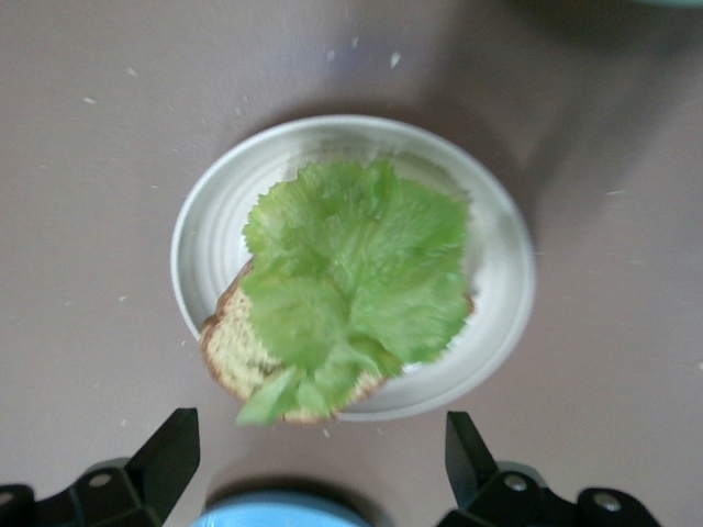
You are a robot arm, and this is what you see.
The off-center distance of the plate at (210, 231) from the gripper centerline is 3 in left.
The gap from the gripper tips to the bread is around 4 in.
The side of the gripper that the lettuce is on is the right.
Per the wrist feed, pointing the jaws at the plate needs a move up.
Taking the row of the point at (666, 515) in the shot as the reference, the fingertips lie above it.
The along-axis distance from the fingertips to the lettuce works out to 1 in.
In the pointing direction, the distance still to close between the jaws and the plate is 3 in.
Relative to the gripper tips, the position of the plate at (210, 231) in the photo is higher.
